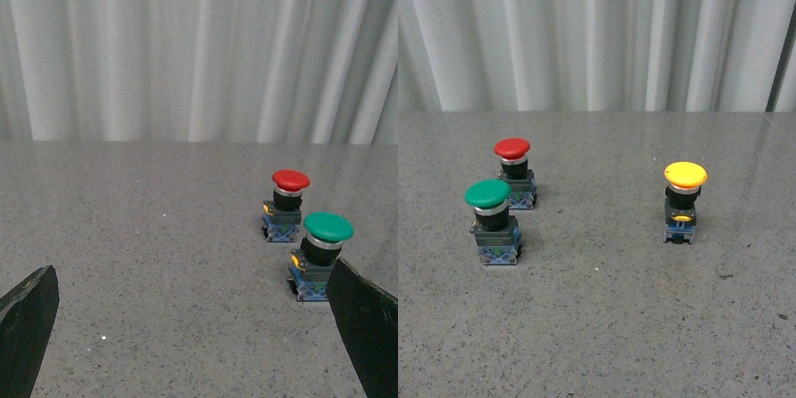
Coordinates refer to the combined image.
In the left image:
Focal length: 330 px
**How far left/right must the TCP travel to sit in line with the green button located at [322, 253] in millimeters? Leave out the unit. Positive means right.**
128

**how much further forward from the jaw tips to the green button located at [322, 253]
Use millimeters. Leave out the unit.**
137

